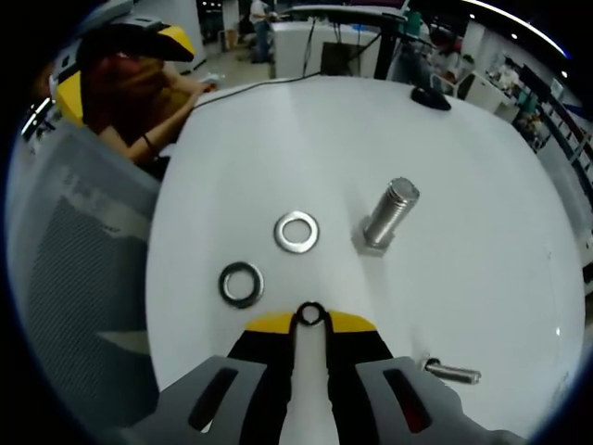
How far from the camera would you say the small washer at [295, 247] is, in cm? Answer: 14.9 centimeters
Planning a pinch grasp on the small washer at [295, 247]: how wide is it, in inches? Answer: 1.4 inches
